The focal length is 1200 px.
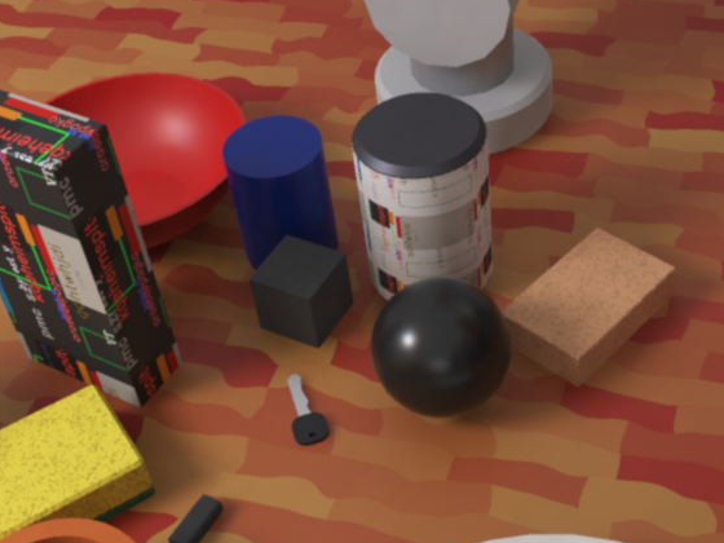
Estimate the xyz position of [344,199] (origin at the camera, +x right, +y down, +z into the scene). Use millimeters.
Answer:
(-11, -47, 785)

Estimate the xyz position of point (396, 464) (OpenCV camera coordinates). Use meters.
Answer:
(0.018, 0.101, 0.627)

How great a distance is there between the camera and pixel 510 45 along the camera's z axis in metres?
0.790

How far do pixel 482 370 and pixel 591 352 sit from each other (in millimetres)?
75

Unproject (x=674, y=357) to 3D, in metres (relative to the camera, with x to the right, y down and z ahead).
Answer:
(0.173, 0.048, 0.658)

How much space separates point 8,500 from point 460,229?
27.4 cm

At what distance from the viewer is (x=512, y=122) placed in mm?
786

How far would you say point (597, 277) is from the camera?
2.218 feet

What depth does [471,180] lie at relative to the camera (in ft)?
2.109

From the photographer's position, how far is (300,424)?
649 millimetres

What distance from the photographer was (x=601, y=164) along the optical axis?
2.568 feet

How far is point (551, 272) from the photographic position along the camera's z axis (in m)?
0.683

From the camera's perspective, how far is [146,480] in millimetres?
619

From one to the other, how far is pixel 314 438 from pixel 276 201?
0.143 meters

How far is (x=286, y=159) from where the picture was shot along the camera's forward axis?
2.270 ft
